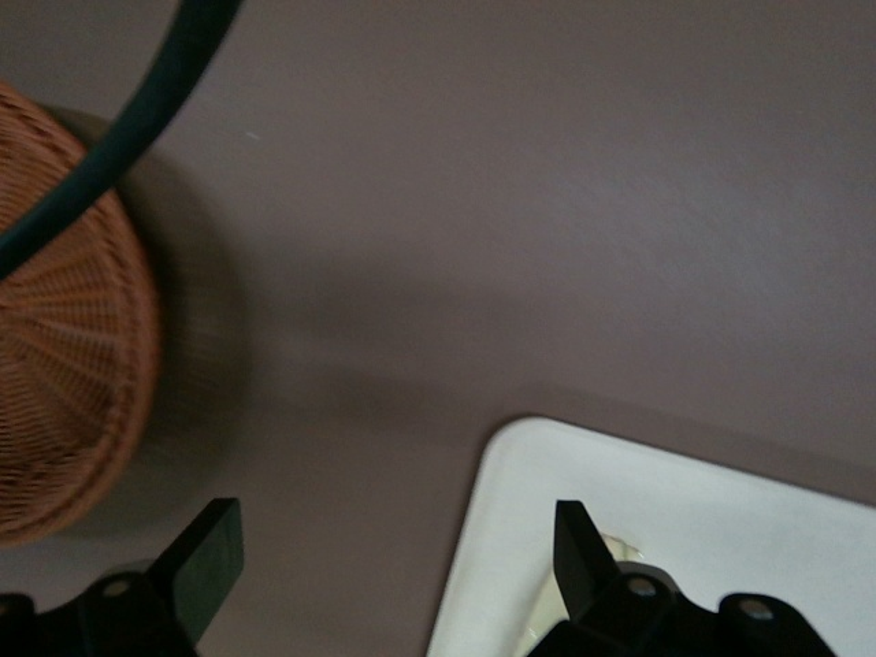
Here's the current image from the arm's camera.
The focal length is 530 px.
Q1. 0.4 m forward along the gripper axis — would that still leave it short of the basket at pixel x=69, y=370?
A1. no

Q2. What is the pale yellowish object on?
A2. The white board or tray.

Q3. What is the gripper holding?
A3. The gripper isn't clearly holding anything; its jaws are open.

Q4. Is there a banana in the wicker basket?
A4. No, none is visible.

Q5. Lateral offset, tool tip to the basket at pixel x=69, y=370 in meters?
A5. 0.233 m left

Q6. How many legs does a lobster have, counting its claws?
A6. Ten.

